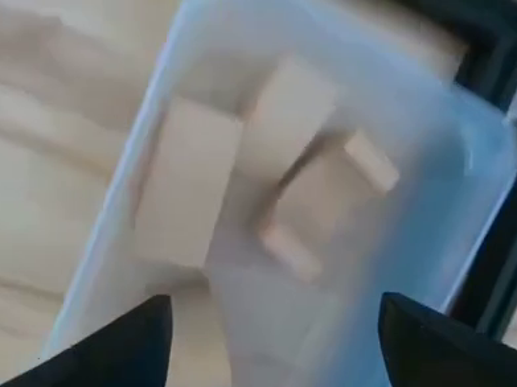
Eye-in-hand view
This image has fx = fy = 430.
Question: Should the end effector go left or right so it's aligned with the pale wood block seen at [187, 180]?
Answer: Confirmed: left.

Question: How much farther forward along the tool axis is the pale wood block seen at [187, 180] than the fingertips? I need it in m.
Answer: Roughly 0.060 meters ahead of the tips.

